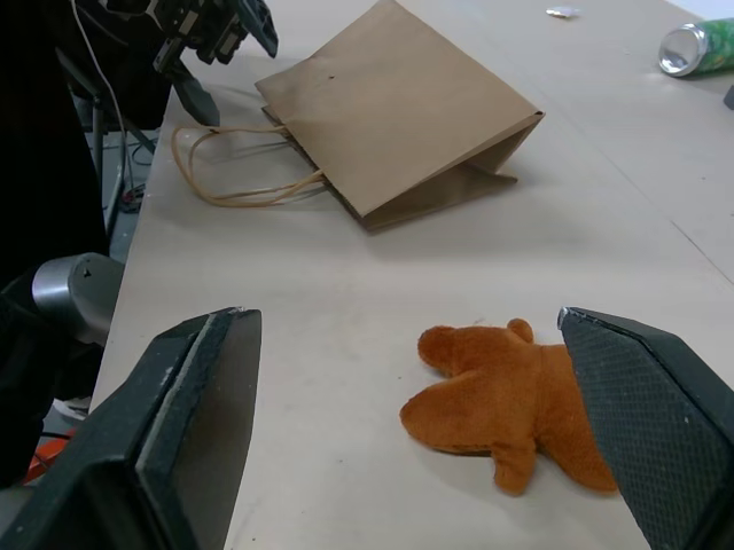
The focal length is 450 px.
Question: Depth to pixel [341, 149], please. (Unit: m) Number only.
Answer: 0.34

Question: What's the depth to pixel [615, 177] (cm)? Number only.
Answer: 37

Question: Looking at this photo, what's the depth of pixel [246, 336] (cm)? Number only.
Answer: 9

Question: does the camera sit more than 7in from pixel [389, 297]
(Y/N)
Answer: Y

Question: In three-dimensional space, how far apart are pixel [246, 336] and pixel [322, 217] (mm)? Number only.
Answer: 239

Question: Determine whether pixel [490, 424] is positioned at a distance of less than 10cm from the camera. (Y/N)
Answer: N

